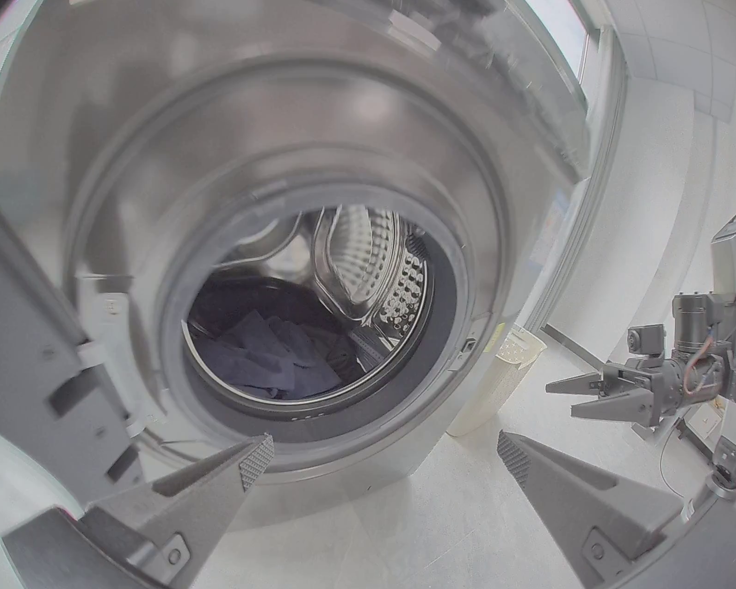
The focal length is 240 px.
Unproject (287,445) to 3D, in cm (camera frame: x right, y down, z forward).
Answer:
(-10.3, 18.8, 26.0)

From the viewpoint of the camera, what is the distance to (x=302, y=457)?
26.8 cm

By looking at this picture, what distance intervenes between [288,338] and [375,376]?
0.576 feet

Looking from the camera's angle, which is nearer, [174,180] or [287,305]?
[174,180]

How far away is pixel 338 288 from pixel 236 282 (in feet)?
0.688

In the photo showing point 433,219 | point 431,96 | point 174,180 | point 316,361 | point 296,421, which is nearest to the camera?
point 174,180

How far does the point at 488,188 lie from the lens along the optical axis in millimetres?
192

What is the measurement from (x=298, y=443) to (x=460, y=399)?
285mm

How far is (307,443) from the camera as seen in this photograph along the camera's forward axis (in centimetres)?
27.5

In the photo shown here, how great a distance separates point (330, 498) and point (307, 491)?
103mm

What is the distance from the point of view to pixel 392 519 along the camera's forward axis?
421mm

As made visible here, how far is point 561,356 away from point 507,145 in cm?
217.0

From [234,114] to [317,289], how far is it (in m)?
0.408

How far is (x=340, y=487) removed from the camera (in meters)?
0.366

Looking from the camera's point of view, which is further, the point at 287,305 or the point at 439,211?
the point at 287,305

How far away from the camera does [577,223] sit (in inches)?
54.13

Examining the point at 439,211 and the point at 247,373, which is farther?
the point at 247,373

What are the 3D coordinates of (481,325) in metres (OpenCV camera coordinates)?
(0.152, 0.039, 0.300)

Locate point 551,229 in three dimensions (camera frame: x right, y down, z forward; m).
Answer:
(0.242, -0.091, 0.265)

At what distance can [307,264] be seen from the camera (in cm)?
46.1

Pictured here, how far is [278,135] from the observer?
115 millimetres

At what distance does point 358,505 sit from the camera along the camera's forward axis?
44.3cm

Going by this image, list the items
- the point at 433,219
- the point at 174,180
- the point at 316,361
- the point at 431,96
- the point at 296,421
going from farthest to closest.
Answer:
the point at 316,361
the point at 296,421
the point at 433,219
the point at 431,96
the point at 174,180
